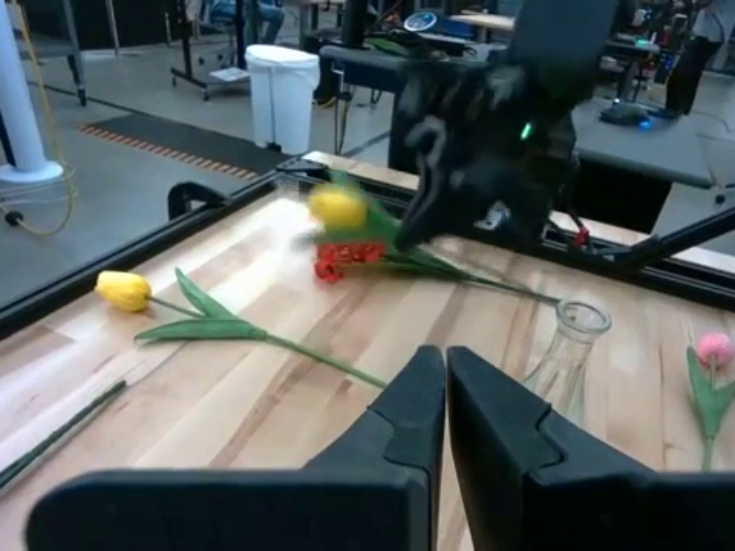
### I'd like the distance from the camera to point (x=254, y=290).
528 mm

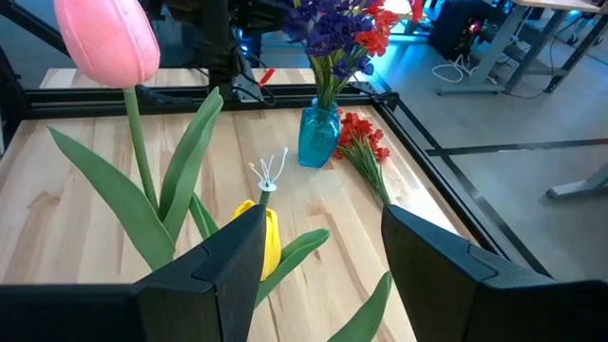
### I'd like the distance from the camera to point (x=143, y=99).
600 mm

